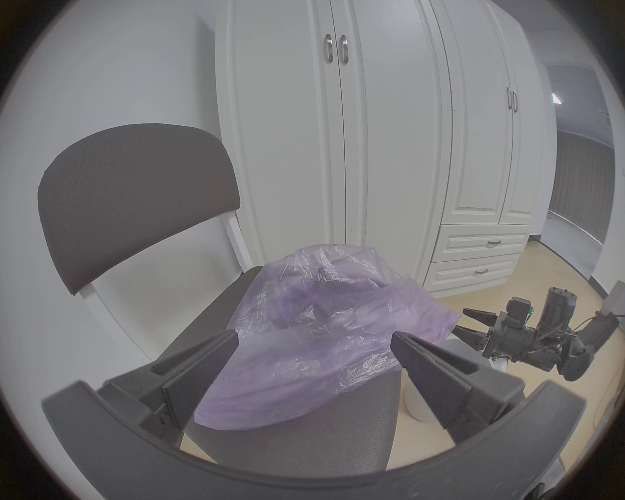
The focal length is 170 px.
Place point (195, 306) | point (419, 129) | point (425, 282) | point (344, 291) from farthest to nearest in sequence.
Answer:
point (425, 282), point (195, 306), point (419, 129), point (344, 291)

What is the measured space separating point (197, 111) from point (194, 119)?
0.056 m

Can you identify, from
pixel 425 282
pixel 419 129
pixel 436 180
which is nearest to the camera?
pixel 419 129

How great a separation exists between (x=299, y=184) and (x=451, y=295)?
3.270ft

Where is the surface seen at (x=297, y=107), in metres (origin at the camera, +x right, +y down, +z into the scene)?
(-0.047, -0.433, 0.426)

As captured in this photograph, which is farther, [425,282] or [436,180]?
[425,282]

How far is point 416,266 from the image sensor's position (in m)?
0.694

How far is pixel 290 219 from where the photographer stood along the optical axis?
60.5 centimetres

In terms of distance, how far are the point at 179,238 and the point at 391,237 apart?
2.650ft

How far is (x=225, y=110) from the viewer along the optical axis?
419mm

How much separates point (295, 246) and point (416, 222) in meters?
0.486

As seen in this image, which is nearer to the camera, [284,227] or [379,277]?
[379,277]

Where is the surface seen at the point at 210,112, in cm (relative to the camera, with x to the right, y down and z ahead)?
(-46.3, -62.4, 56.9)

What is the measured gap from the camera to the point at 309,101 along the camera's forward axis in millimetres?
416

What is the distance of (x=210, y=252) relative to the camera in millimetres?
709

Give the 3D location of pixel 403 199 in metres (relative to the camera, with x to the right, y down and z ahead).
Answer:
(0.329, -0.181, 0.556)

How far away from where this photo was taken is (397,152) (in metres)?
0.481

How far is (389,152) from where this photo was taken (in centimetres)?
48.3

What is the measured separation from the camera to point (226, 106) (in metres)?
0.412

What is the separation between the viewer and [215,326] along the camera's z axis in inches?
10.87

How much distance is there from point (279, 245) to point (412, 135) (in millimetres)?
619

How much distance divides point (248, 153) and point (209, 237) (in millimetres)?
423
